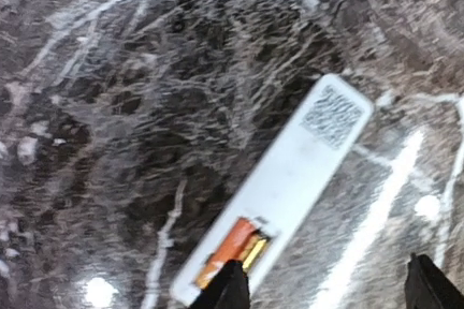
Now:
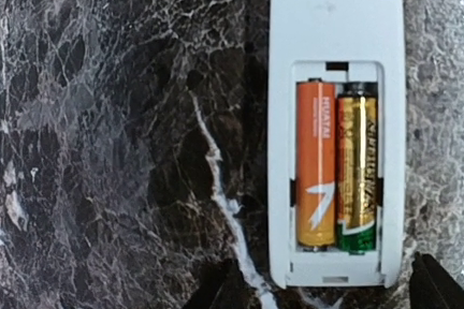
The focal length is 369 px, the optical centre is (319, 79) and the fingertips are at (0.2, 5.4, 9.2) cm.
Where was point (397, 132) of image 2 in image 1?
[268, 263]
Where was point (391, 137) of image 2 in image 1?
[264, 263]
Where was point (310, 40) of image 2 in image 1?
[257, 203]
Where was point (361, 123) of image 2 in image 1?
[255, 249]
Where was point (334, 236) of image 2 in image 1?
[207, 287]
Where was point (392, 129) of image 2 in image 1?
[266, 260]
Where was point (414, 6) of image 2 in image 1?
[315, 210]
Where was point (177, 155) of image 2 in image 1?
[156, 200]
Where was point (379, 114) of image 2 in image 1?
[267, 251]
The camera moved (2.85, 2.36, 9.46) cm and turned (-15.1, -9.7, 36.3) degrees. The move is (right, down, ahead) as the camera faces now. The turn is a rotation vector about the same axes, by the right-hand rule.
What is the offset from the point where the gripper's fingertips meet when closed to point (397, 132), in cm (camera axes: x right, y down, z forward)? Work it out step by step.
Match in image 1: (268, 263)
Lens distortion: too large to triangulate
Depth: about 9.1 cm
Right of the camera = (x - centre x) * depth / focal length = (397 - 319) * 9.1 / 369 = 1.9 cm
Down from the camera = (y - centre y) * depth / focal length = (132 - 79) * 9.1 / 369 = 1.3 cm
Offset = (right, down, depth) - fingertips = (1.9, 1.3, 9.1) - (0.2, 5.4, 9.2) = (1.7, -4.1, -0.1) cm
Is that point where the fingertips would close? no
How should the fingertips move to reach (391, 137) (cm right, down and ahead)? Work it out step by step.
Match in image 1: (264, 263)
Lens distortion: too large to triangulate
Depth: about 9.1 cm
Right of the camera = (x - centre x) * depth / focal length = (391 - 319) * 9.1 / 369 = 1.8 cm
Down from the camera = (y - centre y) * depth / focal length = (137 - 79) * 9.1 / 369 = 1.4 cm
Offset = (right, down, depth) - fingertips = (1.8, 1.4, 9.1) - (0.2, 5.4, 9.2) = (1.6, -4.0, -0.1) cm
Is that point where the fingertips would close? no
